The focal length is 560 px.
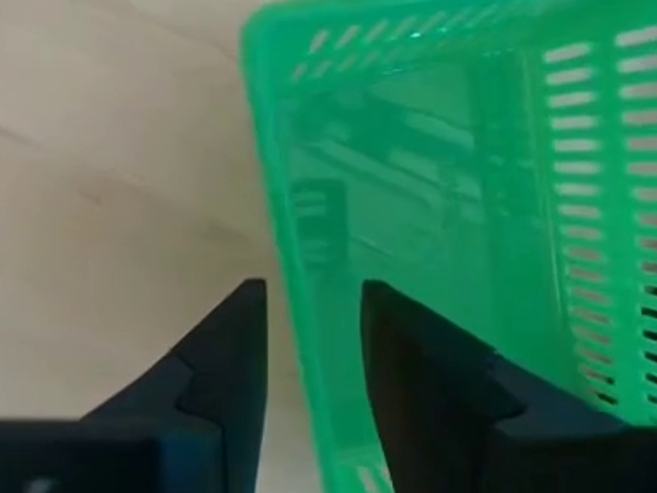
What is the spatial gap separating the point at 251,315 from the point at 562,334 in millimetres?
151

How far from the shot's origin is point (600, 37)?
0.543ft

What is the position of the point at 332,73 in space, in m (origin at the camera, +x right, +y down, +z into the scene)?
(0.001, -0.051, 0.166)

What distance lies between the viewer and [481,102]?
0.613 feet

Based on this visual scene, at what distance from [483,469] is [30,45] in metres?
0.158

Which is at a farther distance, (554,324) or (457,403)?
(554,324)

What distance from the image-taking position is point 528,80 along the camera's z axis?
188 mm

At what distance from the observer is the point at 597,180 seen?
7.27 inches

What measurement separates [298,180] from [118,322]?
2.83 inches

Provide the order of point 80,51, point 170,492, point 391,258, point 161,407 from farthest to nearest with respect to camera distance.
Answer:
point 391,258, point 80,51, point 161,407, point 170,492

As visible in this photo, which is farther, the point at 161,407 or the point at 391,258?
the point at 391,258

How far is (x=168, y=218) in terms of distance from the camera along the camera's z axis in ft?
0.559

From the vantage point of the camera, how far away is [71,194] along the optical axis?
0.161 meters

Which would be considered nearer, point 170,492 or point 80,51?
point 170,492

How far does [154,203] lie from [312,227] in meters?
0.050

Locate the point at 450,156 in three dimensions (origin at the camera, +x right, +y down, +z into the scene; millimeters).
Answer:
(39, -29, 188)

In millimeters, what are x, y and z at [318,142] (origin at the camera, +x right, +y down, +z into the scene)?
(-3, -32, 175)

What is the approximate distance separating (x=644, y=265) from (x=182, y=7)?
16.0 centimetres

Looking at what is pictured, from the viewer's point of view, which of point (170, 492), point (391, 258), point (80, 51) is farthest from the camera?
point (391, 258)

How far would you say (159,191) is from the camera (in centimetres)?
16.8

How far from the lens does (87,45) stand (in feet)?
0.511

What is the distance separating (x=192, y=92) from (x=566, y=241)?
13.2 cm

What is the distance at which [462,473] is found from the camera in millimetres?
69
